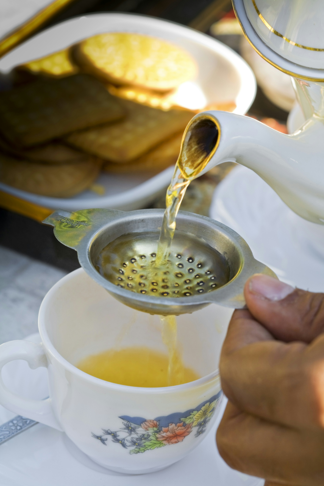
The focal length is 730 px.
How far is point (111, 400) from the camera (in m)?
0.288
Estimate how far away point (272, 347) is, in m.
0.258
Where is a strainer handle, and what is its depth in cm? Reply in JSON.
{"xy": [78, 224], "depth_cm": 31.1}
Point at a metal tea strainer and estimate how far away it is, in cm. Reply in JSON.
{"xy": [134, 257], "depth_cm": 32.7}
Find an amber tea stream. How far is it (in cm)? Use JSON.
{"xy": [163, 263], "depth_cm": 32.5}
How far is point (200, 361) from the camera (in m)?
0.369
